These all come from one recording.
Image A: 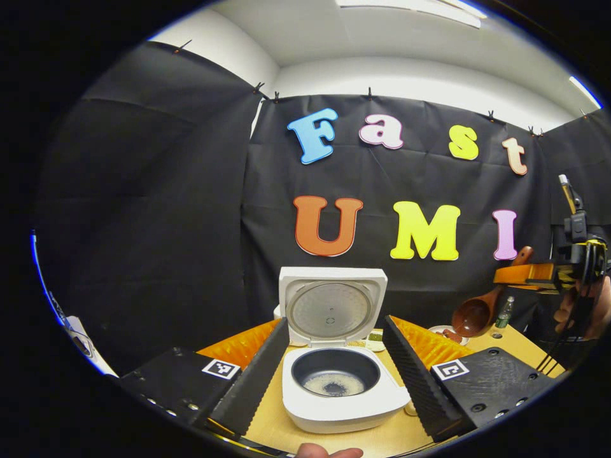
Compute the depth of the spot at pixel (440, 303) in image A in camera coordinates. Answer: roughly 74.4 centimetres
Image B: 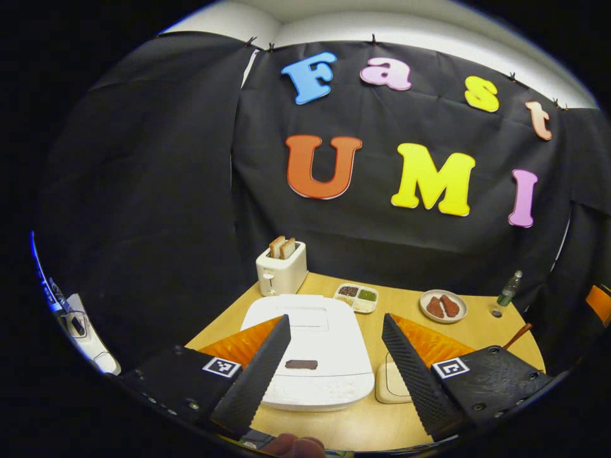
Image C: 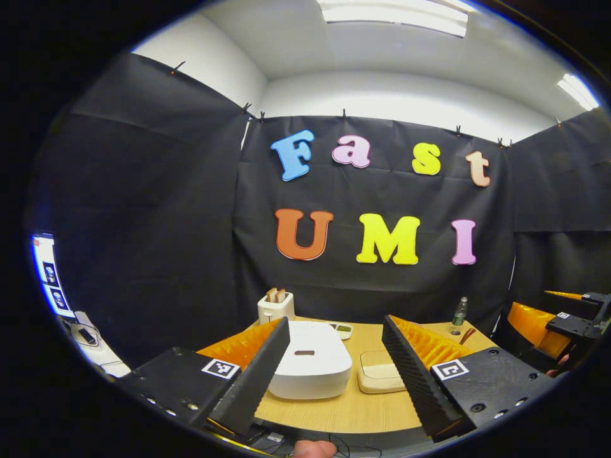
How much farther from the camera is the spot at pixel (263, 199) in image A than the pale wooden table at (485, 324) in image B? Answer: 56.1 centimetres
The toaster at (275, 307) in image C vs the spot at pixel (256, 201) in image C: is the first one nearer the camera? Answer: yes
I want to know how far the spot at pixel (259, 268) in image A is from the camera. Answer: roughly 99.9 centimetres
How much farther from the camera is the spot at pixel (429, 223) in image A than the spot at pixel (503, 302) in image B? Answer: 37.0 centimetres
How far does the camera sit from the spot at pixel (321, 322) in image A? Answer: roughly 43.9 centimetres
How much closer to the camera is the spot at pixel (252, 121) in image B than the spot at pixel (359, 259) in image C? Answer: 21.8 centimetres
